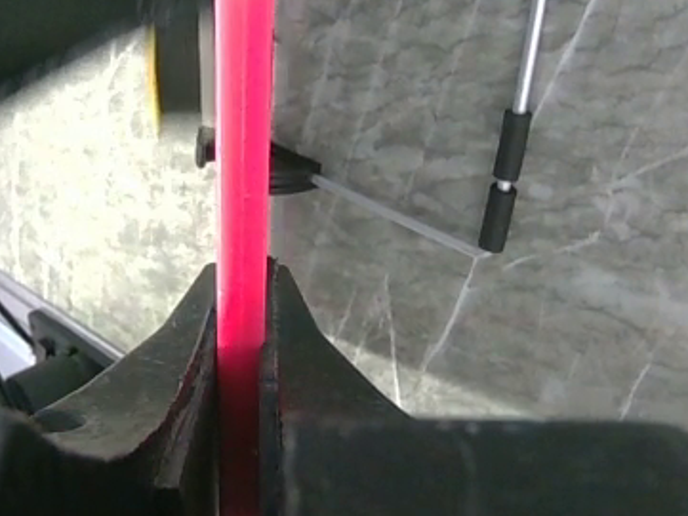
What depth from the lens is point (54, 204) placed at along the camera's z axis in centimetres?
59.7

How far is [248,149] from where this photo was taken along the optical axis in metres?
0.084

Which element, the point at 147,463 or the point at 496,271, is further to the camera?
the point at 496,271

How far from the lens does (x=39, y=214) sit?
627 millimetres

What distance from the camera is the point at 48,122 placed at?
0.560 m

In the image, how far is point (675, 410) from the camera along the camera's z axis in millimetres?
282

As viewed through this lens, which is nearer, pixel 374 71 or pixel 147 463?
pixel 147 463

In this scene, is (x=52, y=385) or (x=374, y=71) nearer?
(x=374, y=71)

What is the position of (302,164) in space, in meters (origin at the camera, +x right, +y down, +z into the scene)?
(-0.021, -0.046, 0.363)

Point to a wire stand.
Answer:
(542, 0)

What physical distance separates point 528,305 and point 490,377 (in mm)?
44

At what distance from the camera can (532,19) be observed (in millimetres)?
265

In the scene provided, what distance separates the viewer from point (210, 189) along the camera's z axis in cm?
43.6

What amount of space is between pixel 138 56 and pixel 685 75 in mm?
318

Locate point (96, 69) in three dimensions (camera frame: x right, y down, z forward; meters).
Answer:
(-0.167, -0.127, 0.482)

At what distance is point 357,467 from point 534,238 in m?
0.274

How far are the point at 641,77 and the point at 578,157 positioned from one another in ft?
0.119

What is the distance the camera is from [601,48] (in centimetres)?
25.4
